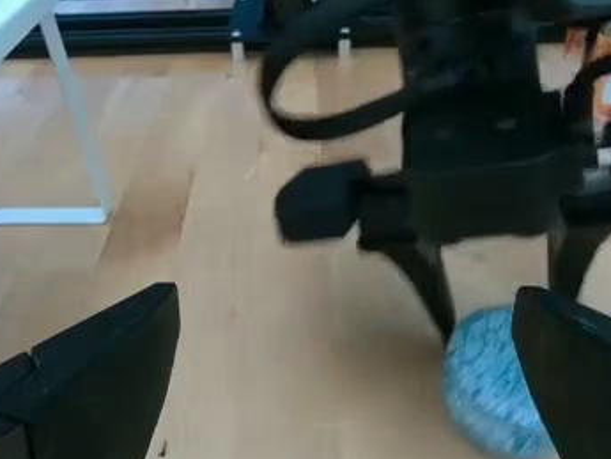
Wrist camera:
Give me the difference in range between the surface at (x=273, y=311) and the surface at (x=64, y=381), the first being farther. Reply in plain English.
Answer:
Relative to the camera, the surface at (x=273, y=311) is deeper than the surface at (x=64, y=381) by 0.254 meters.
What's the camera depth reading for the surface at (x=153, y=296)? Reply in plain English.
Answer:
The estimated depth of the surface at (x=153, y=296) from the camera is 0.097 meters.
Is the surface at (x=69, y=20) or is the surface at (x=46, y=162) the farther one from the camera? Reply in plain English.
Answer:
Of the surface at (x=69, y=20) and the surface at (x=46, y=162), the one with the larger depth is the surface at (x=69, y=20).
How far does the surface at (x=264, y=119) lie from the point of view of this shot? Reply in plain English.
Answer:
The distance between the lens and the surface at (x=264, y=119) is 0.481 meters.
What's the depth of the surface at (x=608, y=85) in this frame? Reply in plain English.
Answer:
Relative to the camera, the surface at (x=608, y=85) sits at a depth of 0.425 meters.
